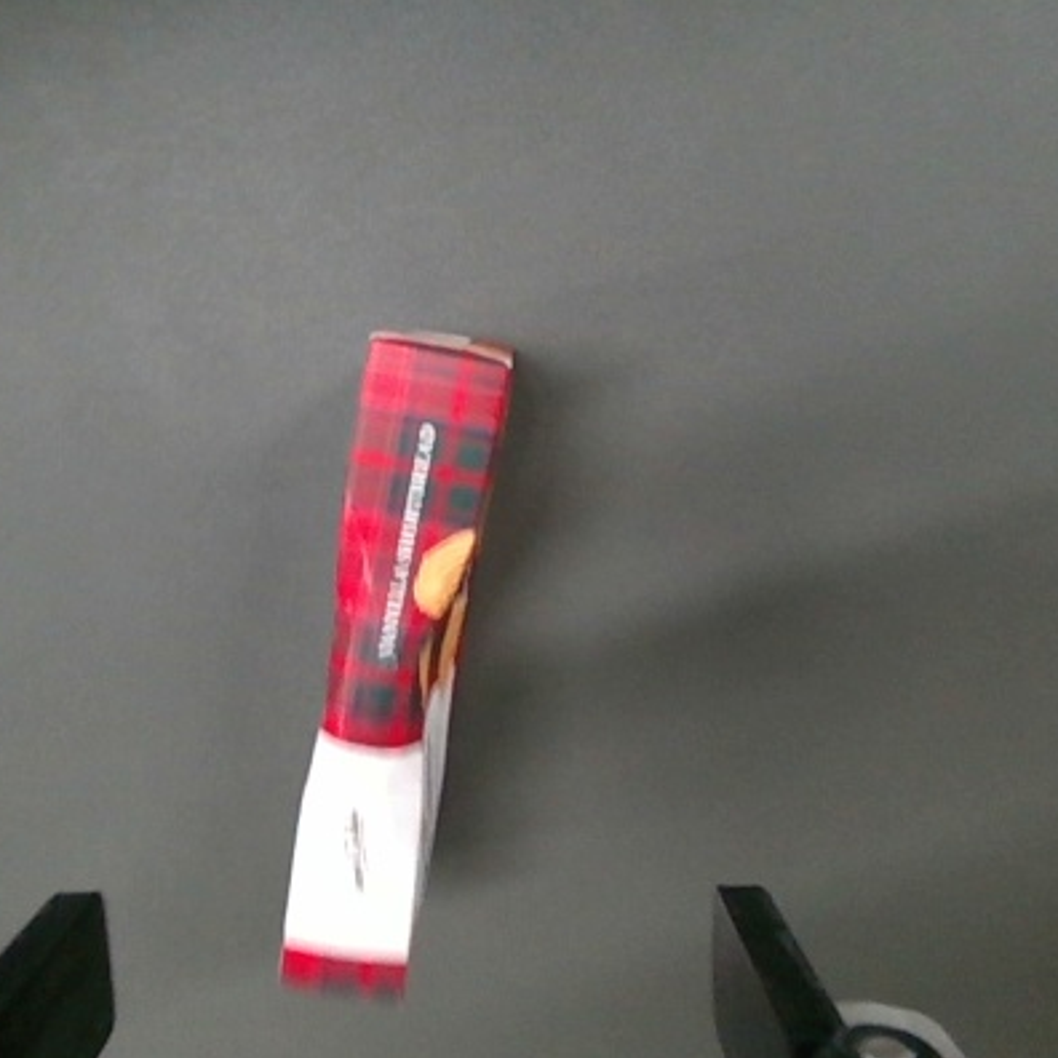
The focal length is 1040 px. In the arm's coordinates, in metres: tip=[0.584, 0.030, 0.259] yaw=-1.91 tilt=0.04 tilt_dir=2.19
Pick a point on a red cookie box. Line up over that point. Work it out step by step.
Red cookie box: pixel (399, 634)
Going straight down, the gripper lands at: (449, 636)
Error right in the picture: about -0.015 m
Error up in the picture: about 0.003 m
Picture right, in the arm's axes = (cos(yaw), sin(yaw)) = (cos(-1.91), sin(-1.91)) = (-0.333, -0.943)
Picture up, in the arm's axes = (-sin(yaw), cos(yaw)) = (0.943, -0.333)
Move = error right * picture right + error up * picture up = -0.015 * (-0.333, -0.943) + 0.003 * (0.943, -0.333) = (0.008, 0.013) m
New position = tip + move = (0.584, 0.030) + (0.008, 0.013) = (0.592, 0.043) m
Distance to move = sqrt(0.008^2 + 0.013^2) = 0.015 m
Lined up before the move (within 0.02 m)? 0.015 < 0.02, so yes
